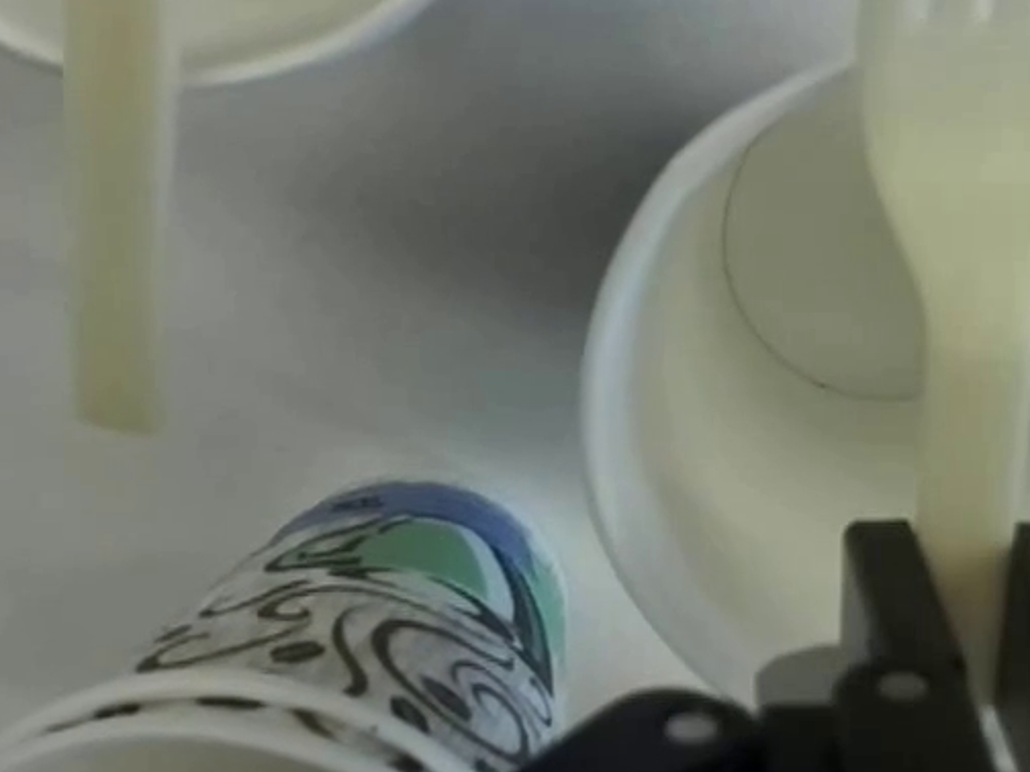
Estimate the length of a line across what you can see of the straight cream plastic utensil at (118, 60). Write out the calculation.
True span ≈ 1.1 cm
Opposite edges: (67, 60), (181, 62)
Span in pixels = √((181 − 67)² + (62 − 60)²) = 114 px
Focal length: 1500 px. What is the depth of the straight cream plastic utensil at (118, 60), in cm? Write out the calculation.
Depth = focal length × true span ÷ span in pixels = 1500 × 1.1 ÷ 114 = 14.5 cm
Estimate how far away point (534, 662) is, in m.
0.238
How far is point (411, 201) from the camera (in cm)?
27.8
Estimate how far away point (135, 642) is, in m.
0.309
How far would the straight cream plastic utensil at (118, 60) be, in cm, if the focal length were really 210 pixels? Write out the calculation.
Depth = focal length × true span ÷ span in pixels = 210 × 1.1 ÷ 114 = 2.0 cm
